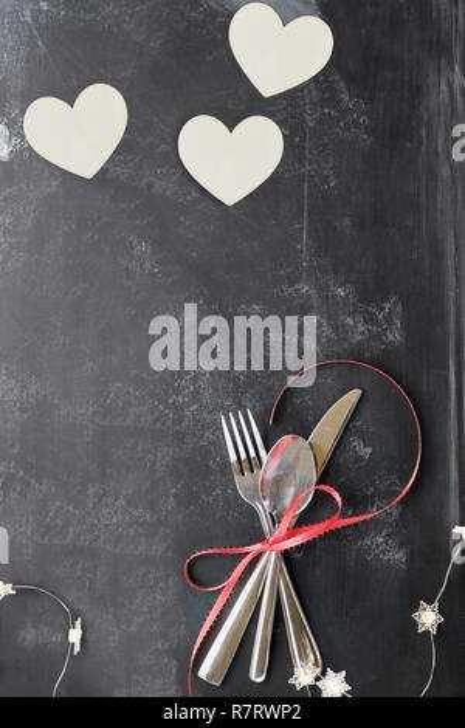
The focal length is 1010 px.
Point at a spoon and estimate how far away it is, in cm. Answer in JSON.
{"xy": [278, 501], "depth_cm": 68.0}
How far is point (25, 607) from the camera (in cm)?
69.1
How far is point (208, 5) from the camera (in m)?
0.72
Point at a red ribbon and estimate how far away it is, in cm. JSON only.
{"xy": [287, 521], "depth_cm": 67.1}
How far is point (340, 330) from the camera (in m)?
0.71
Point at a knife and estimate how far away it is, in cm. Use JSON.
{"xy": [258, 578], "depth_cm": 68.1}
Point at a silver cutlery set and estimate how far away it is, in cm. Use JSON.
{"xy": [270, 507], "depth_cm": 68.1}
